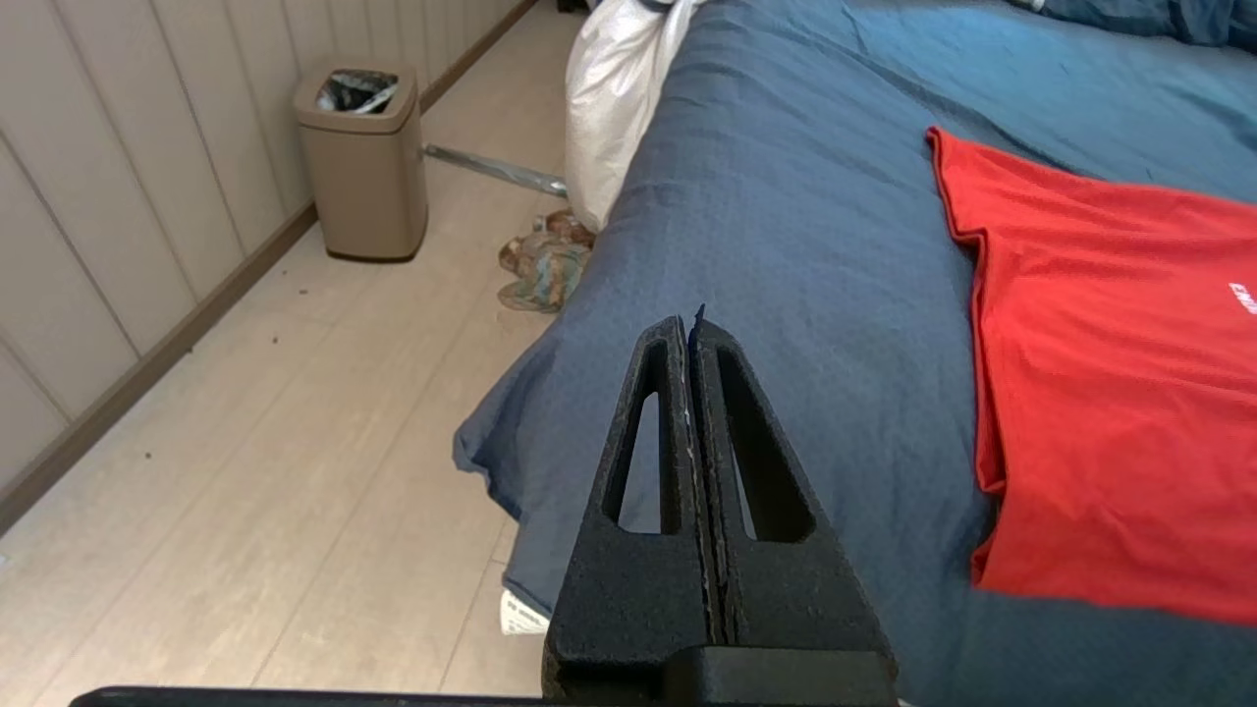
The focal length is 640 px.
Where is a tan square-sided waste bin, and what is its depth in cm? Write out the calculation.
Pixel: (361, 163)
Edges: (353, 60), (369, 260)
Span in the image = sqrt((369 - 353)^2 + (260 - 60)^2) = 201 px
True span: about 32.4 cm
Distance = focal length * true span / span in the image = 640 * 32.4 / 201 = 103.2 cm
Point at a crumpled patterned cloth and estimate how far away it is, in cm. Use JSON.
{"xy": [545, 265], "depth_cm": 112.1}
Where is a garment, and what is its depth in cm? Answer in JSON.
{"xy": [1110, 364], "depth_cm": 37.1}
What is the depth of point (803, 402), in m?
0.34
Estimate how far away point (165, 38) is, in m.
0.78
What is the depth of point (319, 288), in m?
1.03
